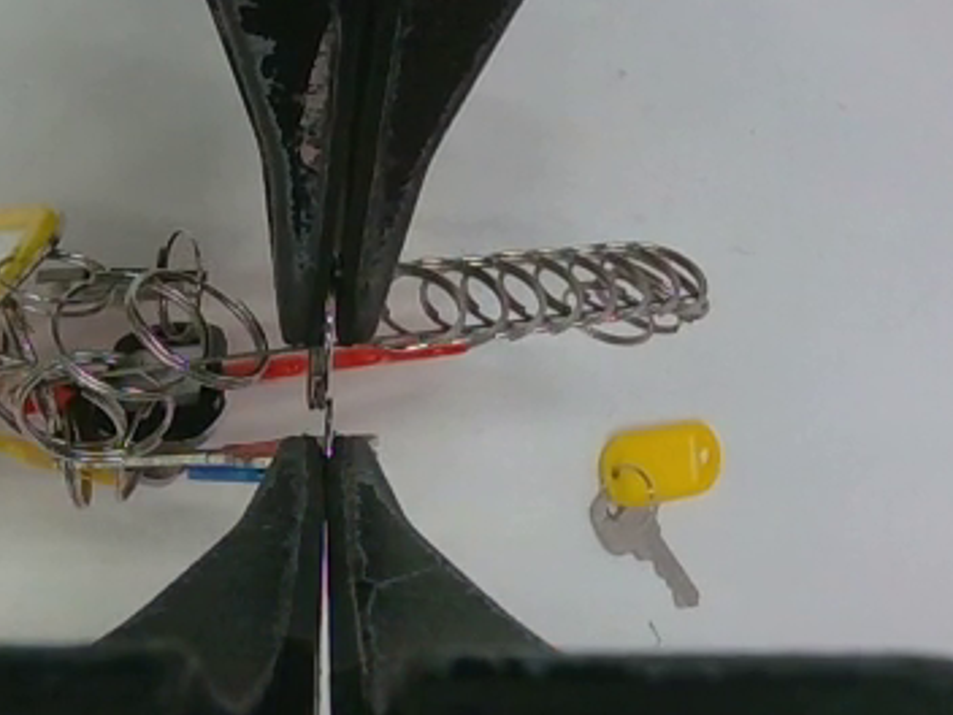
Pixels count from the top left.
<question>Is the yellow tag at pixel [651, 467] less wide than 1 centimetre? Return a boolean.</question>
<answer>false</answer>
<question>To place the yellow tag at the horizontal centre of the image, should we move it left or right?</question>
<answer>left</answer>
